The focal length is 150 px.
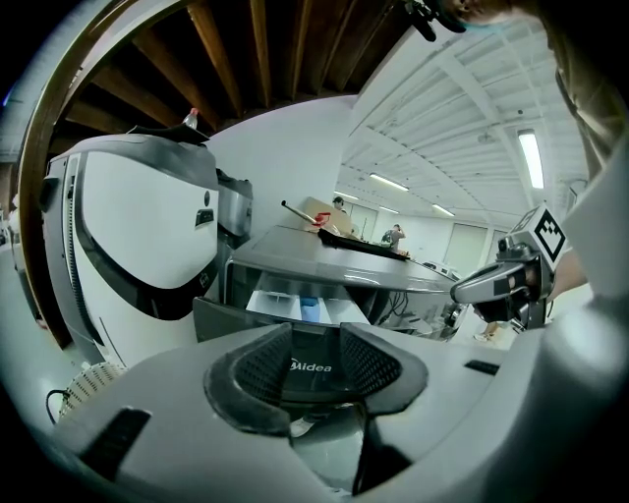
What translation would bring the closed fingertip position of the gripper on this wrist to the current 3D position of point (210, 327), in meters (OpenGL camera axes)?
(-0.094, -0.009, 0.011)

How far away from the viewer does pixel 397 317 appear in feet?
0.716

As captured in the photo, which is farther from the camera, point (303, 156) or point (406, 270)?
point (303, 156)

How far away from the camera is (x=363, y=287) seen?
0.638 feet

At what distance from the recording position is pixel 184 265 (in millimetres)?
343

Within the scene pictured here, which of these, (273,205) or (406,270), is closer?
(406,270)

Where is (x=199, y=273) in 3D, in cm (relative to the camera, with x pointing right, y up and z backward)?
(-40.8, -7.8, -44.0)

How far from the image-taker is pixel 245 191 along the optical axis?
0.978 meters

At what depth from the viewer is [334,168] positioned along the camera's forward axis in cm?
151.9

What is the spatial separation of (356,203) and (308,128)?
3.665 metres

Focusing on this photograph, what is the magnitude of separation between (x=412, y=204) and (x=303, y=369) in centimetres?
577.1

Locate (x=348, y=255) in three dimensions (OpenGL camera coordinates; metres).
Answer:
(0.079, -0.011, -0.353)

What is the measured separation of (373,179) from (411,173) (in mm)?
1041

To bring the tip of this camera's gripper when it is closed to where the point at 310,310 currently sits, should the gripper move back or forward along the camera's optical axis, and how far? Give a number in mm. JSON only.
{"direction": "forward", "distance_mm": 79}

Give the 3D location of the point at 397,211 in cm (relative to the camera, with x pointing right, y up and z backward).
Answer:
(307.6, 149.7, -507.6)

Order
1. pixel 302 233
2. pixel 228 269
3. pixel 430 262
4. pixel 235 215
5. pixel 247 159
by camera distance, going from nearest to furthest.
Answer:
pixel 228 269 → pixel 302 233 → pixel 235 215 → pixel 247 159 → pixel 430 262

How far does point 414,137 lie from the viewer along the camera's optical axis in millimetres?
1699

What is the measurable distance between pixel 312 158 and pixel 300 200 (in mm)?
471

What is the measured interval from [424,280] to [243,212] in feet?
3.609

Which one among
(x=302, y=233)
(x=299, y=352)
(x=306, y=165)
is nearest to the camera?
(x=299, y=352)

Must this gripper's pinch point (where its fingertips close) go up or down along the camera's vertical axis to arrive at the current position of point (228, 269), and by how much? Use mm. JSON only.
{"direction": "up", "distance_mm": 30}

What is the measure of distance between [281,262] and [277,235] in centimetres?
23.7

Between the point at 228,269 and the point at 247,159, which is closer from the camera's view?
the point at 228,269

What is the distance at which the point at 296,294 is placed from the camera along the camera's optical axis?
202 mm

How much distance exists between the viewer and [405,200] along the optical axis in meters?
4.386

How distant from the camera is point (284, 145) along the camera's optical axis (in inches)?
50.96

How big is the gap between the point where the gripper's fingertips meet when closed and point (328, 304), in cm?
10.1
